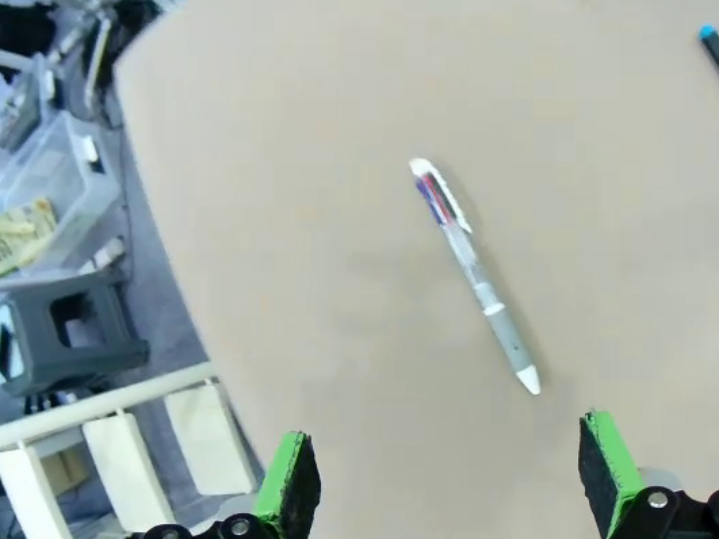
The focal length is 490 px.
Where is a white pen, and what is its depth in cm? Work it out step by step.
Pixel: (475, 275)
Edge pixels: (418, 158), (540, 391)
Span in pixels = √((540 − 418)² + (391 − 158)²) = 263 px
Real span ≈ 14.2 cm
Depth = focal length × real span / span in pixels = 490 × 14.2 / 263 = 26.5 cm
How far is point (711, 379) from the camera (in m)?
0.238
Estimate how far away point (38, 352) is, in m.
1.048
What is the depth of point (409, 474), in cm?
28.5
